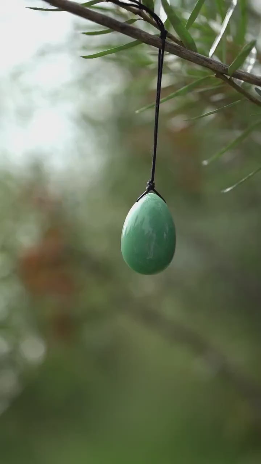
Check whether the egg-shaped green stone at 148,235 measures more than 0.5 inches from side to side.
Yes
